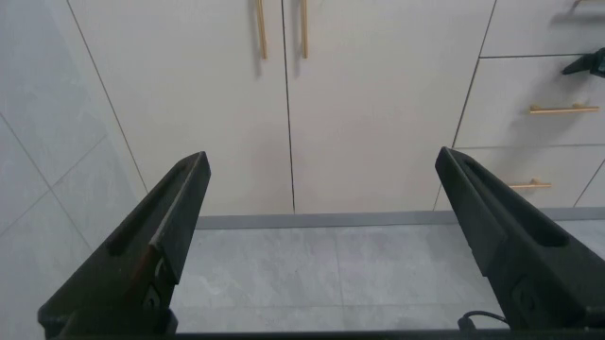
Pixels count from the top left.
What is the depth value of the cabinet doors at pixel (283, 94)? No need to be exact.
69 cm from the camera.

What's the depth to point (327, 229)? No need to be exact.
Estimated at 102 cm.

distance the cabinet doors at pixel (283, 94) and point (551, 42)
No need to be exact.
~57 cm

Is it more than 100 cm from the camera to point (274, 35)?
no

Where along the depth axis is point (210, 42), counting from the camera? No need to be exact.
About 62 cm from the camera.

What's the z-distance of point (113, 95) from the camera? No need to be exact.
69 cm.

